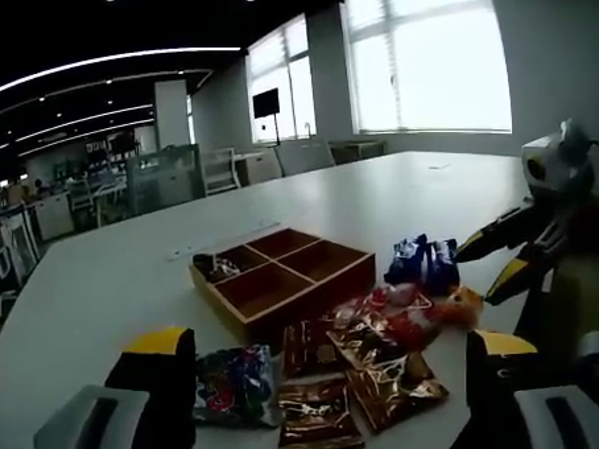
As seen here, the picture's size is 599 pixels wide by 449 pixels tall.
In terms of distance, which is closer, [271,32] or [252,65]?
[271,32]

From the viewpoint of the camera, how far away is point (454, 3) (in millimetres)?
1544

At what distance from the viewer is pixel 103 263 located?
1.839 feet

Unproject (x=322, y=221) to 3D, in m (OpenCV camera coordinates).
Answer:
(0.056, -0.008, 0.673)

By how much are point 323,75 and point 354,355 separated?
3362mm

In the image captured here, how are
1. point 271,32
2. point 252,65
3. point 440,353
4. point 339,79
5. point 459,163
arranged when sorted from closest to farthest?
point 440,353 → point 459,163 → point 339,79 → point 271,32 → point 252,65

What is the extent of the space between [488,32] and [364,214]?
218.1 centimetres

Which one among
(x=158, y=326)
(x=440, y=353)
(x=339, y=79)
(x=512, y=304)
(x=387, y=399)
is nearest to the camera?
(x=387, y=399)

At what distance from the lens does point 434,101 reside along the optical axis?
211.2 centimetres

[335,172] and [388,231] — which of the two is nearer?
[388,231]

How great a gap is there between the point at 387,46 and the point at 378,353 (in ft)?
9.465

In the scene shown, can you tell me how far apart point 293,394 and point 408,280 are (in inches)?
8.19

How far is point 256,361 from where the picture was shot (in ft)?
0.781

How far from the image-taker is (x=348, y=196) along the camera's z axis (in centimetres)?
87.1

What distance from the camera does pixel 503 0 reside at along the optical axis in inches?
46.26

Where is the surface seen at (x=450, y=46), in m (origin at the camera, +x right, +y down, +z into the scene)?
(1.288, -1.539, 1.776)

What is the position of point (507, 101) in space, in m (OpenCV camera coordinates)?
(1.638, -0.966, 1.577)

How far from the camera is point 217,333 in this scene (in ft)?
1.032

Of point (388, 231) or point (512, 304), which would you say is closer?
point (512, 304)

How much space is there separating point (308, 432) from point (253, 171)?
3.507 metres

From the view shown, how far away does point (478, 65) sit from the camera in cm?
165.6

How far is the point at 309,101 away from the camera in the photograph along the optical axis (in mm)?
3403

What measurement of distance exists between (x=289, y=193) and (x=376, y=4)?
256.9cm
